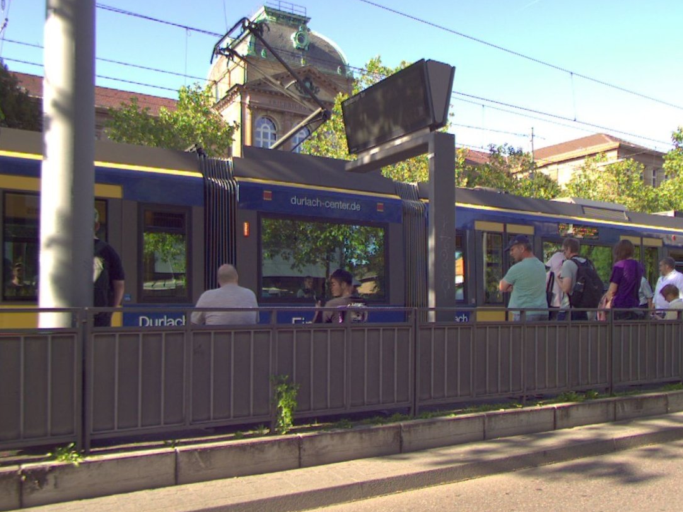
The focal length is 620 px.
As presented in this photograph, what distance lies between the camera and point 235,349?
470 centimetres

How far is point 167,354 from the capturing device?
4.40m

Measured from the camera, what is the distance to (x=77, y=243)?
4.25 metres

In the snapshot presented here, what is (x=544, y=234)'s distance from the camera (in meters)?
12.3

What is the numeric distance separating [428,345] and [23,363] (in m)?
3.39

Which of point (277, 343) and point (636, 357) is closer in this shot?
point (277, 343)

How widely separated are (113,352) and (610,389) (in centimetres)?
554

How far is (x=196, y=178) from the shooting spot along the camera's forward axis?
847cm

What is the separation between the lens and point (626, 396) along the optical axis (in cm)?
706

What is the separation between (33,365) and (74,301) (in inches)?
21.1

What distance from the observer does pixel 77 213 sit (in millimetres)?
4343

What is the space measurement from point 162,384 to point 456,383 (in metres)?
2.86

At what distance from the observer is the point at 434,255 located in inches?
252

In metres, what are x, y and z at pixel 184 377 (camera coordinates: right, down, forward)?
(-1.14, 0.85, 4.43)

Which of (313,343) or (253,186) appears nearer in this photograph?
(313,343)

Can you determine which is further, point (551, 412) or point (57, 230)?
point (551, 412)

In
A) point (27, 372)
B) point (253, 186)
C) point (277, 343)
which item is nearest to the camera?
point (27, 372)

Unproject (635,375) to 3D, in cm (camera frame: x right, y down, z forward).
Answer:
(347, 136, 743)

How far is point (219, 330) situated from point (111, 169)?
4125 mm

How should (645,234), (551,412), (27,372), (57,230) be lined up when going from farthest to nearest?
1. (645,234)
2. (551,412)
3. (57,230)
4. (27,372)

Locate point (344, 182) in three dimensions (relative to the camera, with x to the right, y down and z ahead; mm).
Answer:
(45, -1118, 10015)

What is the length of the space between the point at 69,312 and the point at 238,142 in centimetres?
557

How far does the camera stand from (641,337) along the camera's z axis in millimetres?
7612
